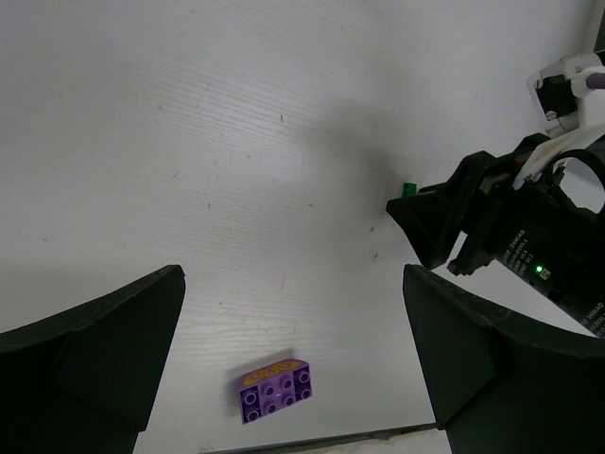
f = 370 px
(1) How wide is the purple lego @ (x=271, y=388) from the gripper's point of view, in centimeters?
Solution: 3.6 centimeters
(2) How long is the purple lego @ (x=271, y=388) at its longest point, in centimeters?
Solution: 6.0 centimeters
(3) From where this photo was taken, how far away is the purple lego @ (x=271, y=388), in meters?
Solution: 0.294 meters
